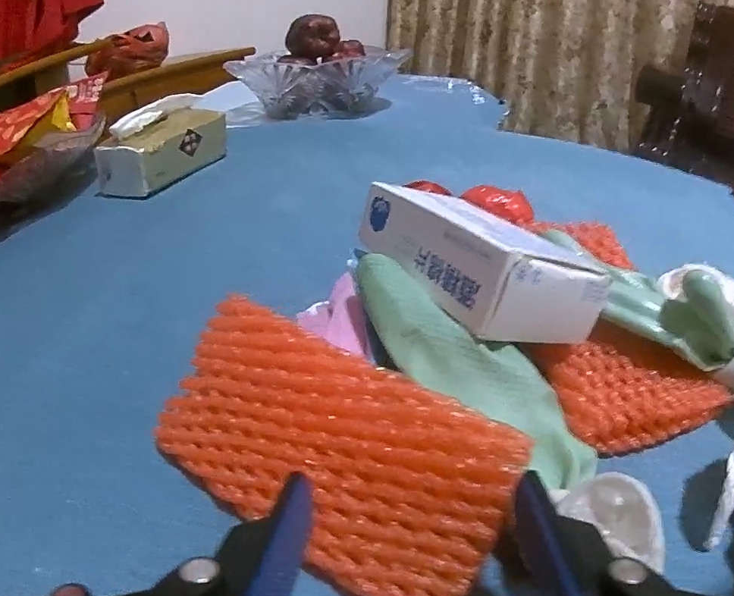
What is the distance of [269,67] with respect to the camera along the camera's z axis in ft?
1.83

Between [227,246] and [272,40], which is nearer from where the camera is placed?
[227,246]

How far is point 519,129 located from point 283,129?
6.481 feet

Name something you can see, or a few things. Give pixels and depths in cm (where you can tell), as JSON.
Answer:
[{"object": "orange foam net", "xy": [335, 447]}, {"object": "blue table", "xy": [32, 342], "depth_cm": 23.8}, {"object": "tissue box", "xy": [161, 152], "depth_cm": 39.9}, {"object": "green glove", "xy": [471, 372], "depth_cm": 14.3}]

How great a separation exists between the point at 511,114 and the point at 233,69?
75.29 inches

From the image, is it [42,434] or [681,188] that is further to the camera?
[681,188]

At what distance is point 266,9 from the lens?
1.74m

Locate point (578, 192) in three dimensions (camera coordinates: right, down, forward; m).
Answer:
(0.185, -0.100, 0.382)

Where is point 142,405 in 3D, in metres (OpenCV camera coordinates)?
(-0.104, 0.045, 0.193)

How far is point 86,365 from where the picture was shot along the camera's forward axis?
21.7cm

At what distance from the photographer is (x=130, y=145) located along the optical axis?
383mm

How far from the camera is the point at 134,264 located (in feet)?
1.00

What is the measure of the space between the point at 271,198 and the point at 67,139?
0.25m

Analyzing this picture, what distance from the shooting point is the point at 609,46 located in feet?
5.59

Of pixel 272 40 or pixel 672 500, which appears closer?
pixel 672 500

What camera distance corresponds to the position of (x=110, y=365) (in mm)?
217

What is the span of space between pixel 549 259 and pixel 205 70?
4.638 feet

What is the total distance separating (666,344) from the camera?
0.519ft
